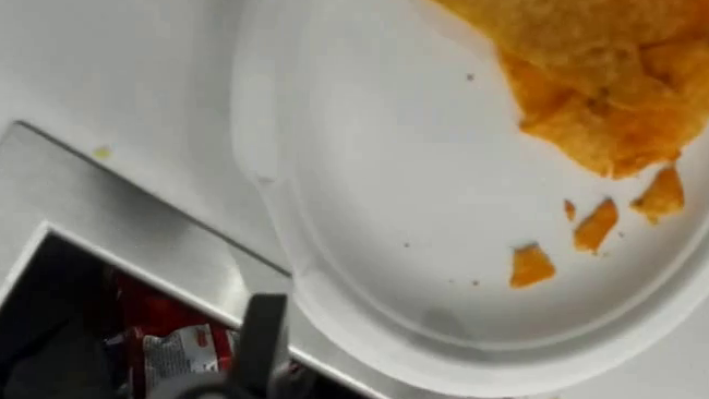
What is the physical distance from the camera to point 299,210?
0.195m

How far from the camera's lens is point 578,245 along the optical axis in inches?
8.68

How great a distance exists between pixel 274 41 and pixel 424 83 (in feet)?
0.127

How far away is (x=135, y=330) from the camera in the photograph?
19.2cm

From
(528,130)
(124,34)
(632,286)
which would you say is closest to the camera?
(124,34)

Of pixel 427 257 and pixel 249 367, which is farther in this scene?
pixel 427 257

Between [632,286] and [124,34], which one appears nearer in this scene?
[124,34]

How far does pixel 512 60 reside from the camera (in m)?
0.201

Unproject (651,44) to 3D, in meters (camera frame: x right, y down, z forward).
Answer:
(0.077, -0.040, 0.209)

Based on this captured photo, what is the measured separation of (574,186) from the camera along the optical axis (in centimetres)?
21.7

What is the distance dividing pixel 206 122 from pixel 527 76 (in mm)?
80

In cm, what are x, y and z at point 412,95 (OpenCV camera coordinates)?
(1.4, -2.6, 19.9)

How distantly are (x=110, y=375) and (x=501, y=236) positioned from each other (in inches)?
4.18

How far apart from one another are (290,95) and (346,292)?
51 millimetres

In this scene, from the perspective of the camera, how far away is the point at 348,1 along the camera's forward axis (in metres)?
0.189

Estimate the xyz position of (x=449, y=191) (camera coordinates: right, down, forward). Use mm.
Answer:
(25, -2, 207)

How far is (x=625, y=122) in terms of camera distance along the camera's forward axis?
210 mm

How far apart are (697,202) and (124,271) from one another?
0.158m

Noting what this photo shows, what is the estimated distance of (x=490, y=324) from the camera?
216mm

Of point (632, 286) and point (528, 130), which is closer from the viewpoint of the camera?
point (528, 130)

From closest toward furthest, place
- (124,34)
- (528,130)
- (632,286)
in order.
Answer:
1. (124,34)
2. (528,130)
3. (632,286)

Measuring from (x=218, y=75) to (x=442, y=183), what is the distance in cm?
6.2

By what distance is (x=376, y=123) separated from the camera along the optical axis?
7.77 inches
